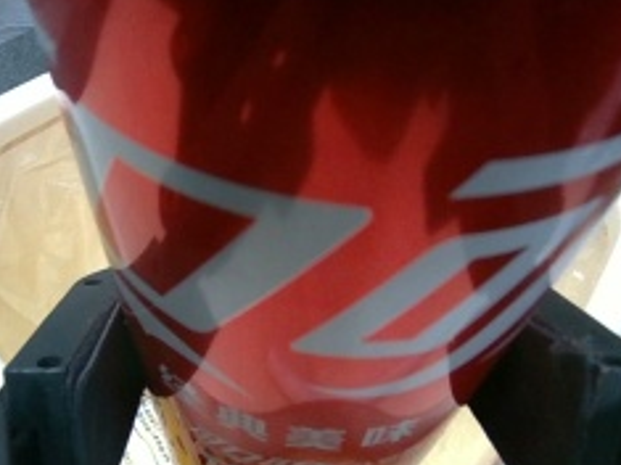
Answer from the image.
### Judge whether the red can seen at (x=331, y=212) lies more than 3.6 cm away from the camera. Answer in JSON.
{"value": true}

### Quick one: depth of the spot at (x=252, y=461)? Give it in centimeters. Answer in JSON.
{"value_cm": 8}

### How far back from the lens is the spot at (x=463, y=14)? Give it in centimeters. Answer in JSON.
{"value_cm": 4}

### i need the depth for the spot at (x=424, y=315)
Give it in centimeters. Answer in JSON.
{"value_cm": 6}

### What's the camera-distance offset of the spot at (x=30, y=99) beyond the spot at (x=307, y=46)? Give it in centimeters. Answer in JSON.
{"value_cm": 12}

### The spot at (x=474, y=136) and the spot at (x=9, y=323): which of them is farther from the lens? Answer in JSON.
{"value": "spot at (x=9, y=323)"}

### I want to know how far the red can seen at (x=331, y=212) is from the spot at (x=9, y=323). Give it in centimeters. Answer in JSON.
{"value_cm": 17}

